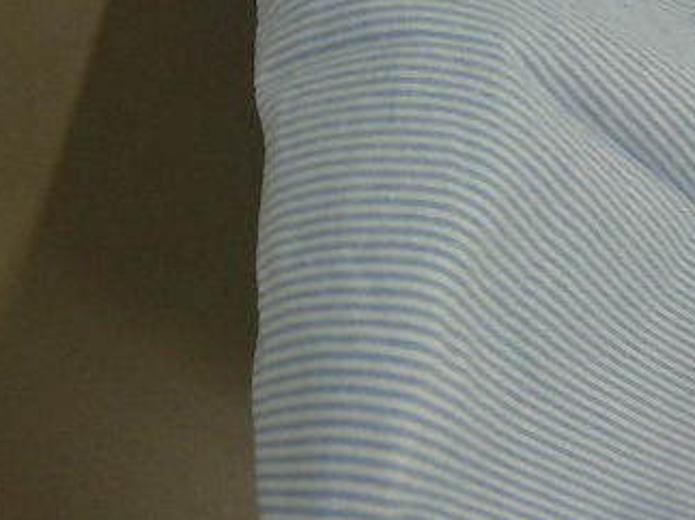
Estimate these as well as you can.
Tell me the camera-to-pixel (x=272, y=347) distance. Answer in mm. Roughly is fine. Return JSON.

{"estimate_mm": 204}

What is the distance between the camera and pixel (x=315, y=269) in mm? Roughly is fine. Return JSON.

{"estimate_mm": 205}

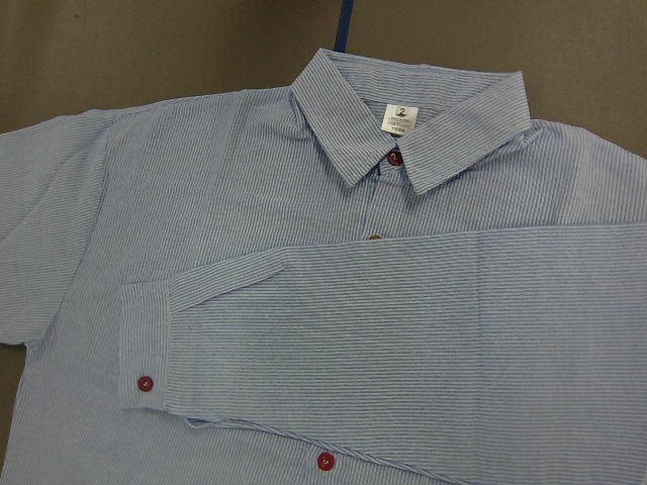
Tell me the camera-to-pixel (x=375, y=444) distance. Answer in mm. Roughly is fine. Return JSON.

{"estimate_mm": 341}

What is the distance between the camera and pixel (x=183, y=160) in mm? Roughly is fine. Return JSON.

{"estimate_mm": 415}

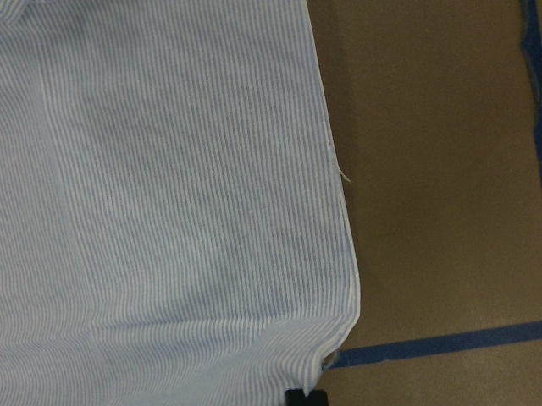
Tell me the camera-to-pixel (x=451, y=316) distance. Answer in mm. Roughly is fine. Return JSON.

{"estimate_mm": 204}

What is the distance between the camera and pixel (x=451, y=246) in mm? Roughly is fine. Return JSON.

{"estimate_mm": 198}

